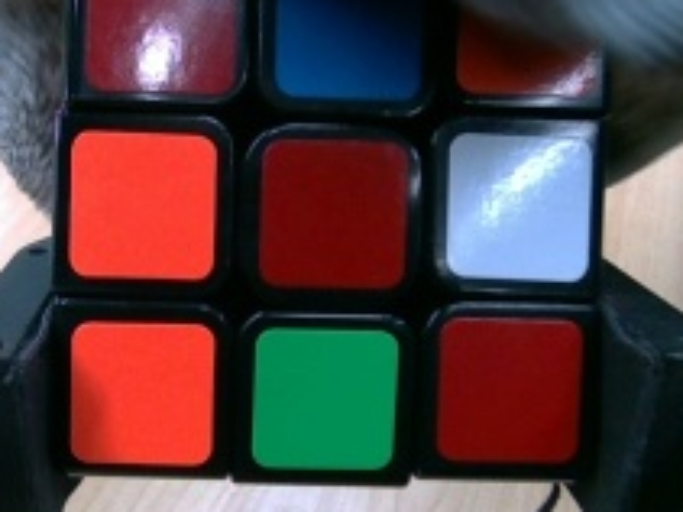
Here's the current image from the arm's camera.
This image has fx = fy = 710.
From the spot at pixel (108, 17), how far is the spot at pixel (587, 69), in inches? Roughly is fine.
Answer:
2 inches.
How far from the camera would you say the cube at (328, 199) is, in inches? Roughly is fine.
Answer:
3 inches.
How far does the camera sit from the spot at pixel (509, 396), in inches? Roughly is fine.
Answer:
3 inches.
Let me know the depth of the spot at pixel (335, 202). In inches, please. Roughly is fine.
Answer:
3 inches.
